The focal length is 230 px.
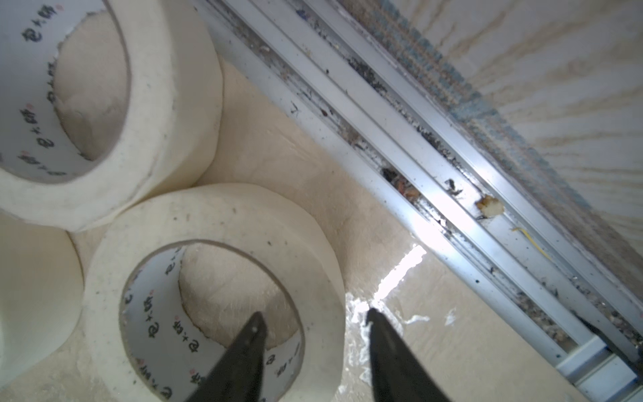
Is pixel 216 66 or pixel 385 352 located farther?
pixel 216 66

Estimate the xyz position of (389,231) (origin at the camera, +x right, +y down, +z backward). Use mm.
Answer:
(39, 17, -123)

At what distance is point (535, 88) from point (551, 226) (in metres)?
0.121

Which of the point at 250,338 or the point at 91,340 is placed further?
the point at 91,340

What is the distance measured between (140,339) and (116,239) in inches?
1.92

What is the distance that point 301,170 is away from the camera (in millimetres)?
121

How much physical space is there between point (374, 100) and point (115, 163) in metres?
0.149

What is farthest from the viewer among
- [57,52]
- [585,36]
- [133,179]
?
[57,52]

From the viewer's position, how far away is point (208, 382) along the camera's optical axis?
0.202ft

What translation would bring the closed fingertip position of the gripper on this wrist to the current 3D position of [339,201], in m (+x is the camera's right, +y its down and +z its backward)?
(0.011, -0.049, -0.027)

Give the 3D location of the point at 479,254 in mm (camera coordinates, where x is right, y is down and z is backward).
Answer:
(105, 34, -147)

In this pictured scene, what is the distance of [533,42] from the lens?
8.0 cm

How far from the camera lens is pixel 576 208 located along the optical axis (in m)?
0.135

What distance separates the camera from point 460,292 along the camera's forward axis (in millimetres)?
125

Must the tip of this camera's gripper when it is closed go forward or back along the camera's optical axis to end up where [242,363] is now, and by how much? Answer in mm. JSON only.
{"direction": "back", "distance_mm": 27}

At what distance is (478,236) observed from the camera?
14.0cm

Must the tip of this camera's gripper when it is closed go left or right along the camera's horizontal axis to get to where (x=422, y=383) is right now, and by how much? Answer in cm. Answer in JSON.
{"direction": "right", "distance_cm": 2.8}

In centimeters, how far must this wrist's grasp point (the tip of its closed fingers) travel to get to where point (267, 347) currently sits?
6.3

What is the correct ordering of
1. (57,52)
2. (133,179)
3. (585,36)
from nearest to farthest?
(585,36), (133,179), (57,52)

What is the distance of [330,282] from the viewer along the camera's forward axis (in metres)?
0.090

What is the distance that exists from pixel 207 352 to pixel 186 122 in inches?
4.74

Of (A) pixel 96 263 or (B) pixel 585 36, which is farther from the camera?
(A) pixel 96 263

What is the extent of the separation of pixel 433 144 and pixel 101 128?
0.680ft

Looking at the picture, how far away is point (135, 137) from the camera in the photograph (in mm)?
88

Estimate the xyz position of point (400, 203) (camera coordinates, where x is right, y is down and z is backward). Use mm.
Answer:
(50, 3, -137)

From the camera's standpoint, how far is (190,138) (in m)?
0.097

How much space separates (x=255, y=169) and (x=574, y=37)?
13.0 cm
